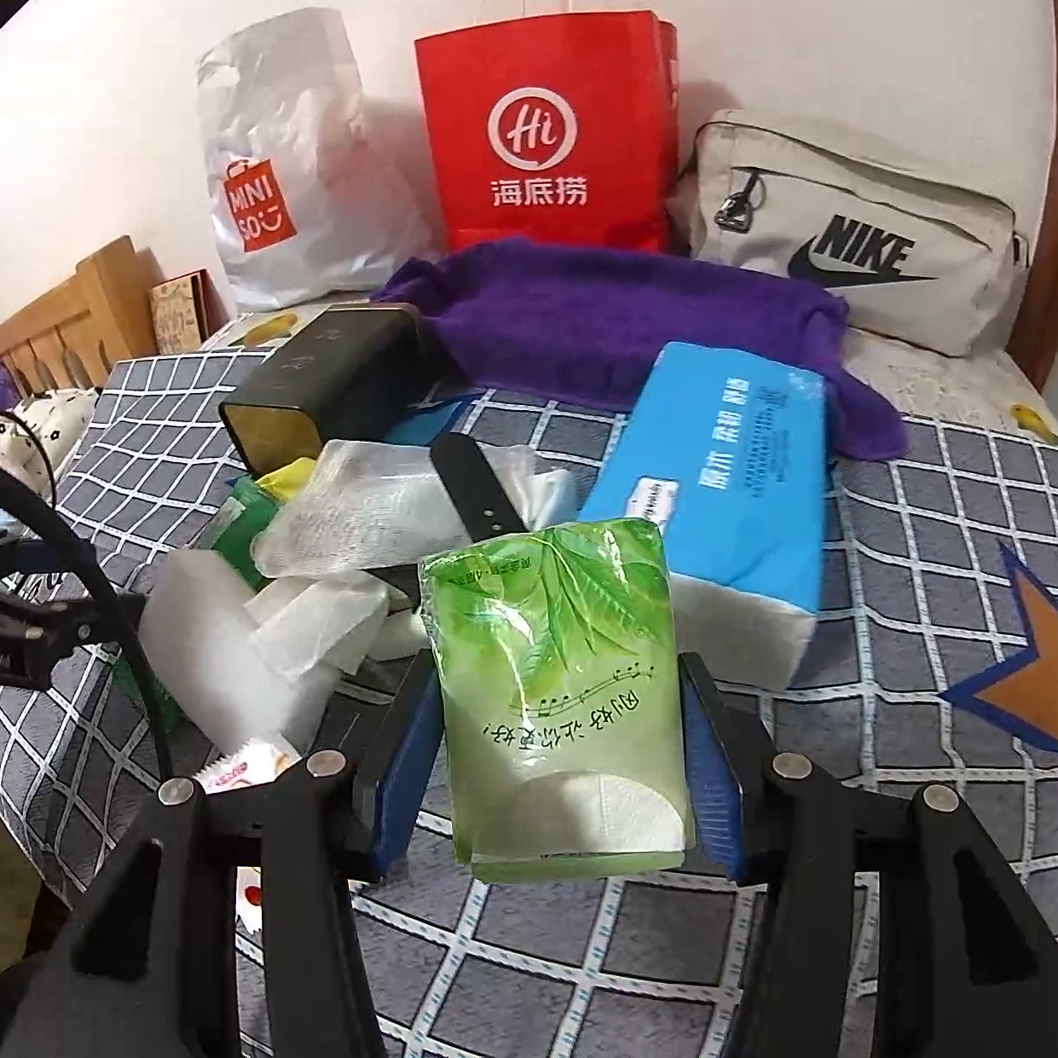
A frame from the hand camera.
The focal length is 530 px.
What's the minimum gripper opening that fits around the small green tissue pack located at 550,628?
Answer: About 1.9 inches.
